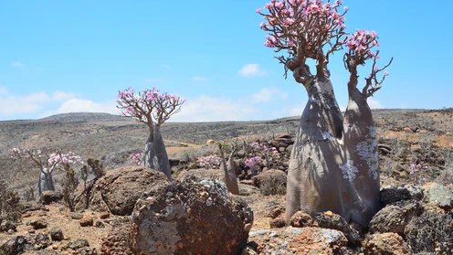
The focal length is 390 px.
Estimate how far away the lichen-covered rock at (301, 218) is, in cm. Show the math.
Edges: (290, 220), (313, 220)
Real span ≈ 30.4 cm
Span in pixels = 313 − 290 = 23 px
Distance = focal length × real span ÷ span in pixels = 390 × 30.4 ÷ 23 = 515.5 cm
